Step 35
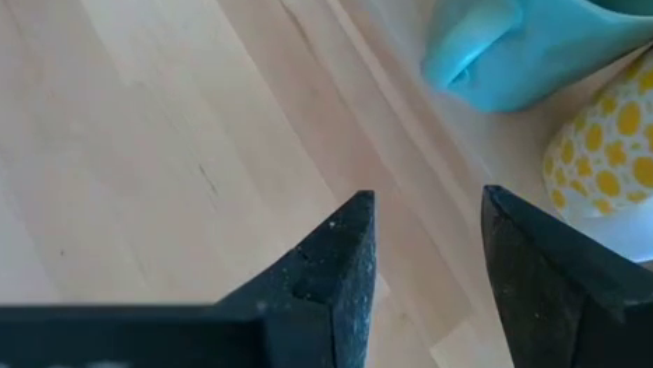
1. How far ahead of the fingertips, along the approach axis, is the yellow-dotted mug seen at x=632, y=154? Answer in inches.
1.9 inches.
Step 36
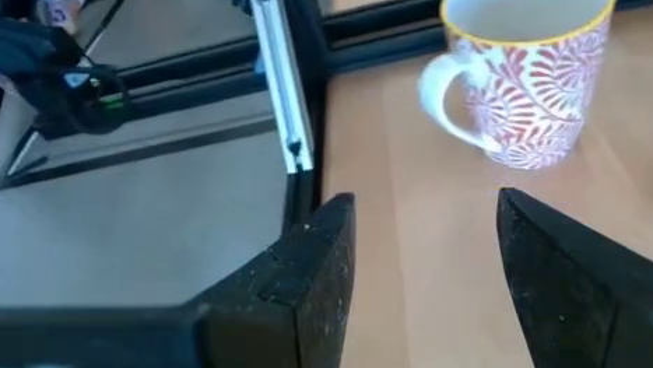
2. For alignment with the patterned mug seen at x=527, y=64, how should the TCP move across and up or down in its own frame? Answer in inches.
2.4 inches right, 0.5 inches up.
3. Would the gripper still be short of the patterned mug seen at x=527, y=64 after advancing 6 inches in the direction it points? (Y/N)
N.
